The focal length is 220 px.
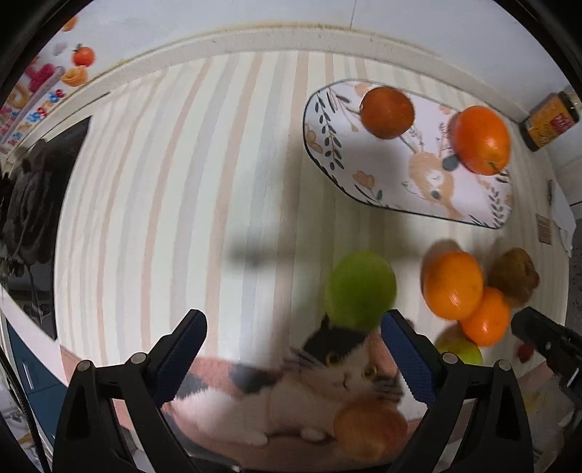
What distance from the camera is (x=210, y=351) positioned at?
0.602ft

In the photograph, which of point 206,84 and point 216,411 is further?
point 206,84

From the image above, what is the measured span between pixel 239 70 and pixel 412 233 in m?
0.30

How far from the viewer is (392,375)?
177mm

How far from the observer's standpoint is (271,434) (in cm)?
17.0

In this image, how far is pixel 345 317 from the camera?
0.15m

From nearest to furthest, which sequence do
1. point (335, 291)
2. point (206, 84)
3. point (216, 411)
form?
1. point (335, 291)
2. point (216, 411)
3. point (206, 84)

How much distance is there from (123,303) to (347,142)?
29.4 cm

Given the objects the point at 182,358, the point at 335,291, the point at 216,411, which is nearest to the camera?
the point at 182,358

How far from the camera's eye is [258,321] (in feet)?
0.61

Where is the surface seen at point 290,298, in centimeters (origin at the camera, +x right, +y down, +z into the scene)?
(-0.1, 4.4, 18.9)

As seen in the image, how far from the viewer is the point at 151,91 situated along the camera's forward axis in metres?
0.23

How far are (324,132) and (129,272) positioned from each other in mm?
249

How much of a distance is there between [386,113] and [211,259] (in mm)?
206

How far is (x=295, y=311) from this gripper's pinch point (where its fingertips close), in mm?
61

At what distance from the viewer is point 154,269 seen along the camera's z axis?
19.4 cm

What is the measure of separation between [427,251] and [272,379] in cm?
19.3

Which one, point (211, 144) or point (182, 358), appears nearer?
point (182, 358)

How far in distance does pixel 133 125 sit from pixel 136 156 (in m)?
0.07

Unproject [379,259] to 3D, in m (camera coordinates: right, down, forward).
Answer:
(0.064, 0.009, 0.155)

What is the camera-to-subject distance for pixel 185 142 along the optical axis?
21.1cm

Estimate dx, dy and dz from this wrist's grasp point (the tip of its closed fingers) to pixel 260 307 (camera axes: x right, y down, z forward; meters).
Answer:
(-0.027, 0.018, 0.058)

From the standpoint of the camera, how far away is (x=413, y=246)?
193 mm

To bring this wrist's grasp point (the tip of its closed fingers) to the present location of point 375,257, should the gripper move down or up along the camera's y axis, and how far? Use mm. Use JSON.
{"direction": "up", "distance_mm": 28}

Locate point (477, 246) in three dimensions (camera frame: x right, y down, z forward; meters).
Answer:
(0.213, -0.001, 0.192)

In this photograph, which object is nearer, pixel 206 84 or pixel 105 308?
pixel 105 308

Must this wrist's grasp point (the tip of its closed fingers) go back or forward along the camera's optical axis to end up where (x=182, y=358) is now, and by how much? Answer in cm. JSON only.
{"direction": "back", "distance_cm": 5.4}
